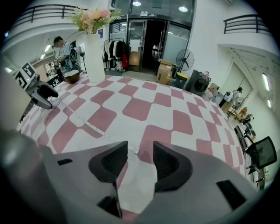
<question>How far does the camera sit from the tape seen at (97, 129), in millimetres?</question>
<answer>approximately 133 millimetres</answer>
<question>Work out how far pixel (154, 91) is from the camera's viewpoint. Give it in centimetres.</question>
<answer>approximately 28 centimetres</answer>
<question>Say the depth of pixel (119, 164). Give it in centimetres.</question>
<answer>approximately 7 centimetres</answer>
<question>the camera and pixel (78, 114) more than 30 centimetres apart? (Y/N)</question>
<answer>N</answer>
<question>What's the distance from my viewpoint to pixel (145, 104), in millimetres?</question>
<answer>approximately 211 millimetres</answer>
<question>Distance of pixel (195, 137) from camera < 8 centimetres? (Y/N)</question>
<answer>N</answer>
